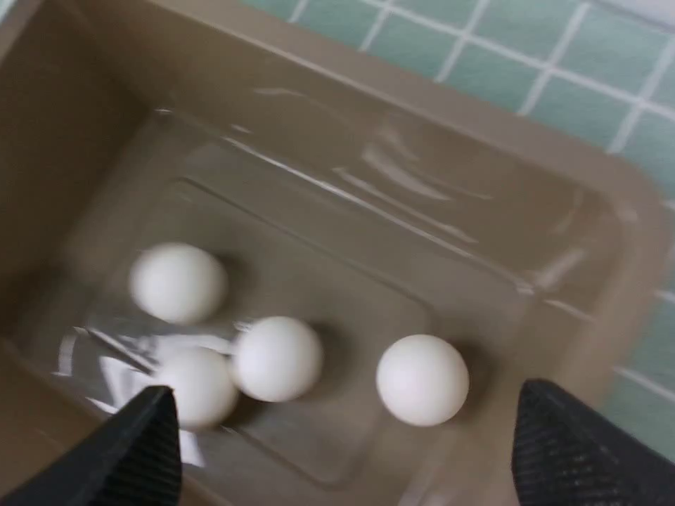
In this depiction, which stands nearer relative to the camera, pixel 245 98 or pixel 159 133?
pixel 245 98

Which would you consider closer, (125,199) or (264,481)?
(264,481)

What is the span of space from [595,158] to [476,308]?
106 millimetres

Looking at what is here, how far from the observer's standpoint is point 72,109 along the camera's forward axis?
0.329 meters

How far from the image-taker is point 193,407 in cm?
29.3

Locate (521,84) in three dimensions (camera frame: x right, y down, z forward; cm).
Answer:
(9.2, -8.5, 32.6)

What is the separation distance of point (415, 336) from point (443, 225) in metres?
0.058

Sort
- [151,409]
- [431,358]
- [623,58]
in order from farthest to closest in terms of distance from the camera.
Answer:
[623,58], [431,358], [151,409]

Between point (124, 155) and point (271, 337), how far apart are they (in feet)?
0.503

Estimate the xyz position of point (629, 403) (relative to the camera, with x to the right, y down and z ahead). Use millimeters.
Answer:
(127, 65, 280)

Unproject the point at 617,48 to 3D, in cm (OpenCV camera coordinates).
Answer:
(13.7, -10.0, 31.8)

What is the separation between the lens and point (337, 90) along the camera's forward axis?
9.98 inches

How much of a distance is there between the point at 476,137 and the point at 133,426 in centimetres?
17.0

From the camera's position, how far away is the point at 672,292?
0.287 meters

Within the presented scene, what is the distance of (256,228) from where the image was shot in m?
0.336

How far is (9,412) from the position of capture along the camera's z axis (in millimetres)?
289

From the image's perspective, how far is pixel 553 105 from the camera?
31.9 centimetres

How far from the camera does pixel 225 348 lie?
32.3 centimetres

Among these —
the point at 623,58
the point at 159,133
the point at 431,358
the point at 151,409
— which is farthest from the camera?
the point at 159,133

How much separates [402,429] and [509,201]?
0.383 ft

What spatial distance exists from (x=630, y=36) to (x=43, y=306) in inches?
13.31

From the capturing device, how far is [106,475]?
3.29 inches

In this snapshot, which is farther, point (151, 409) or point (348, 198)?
point (348, 198)
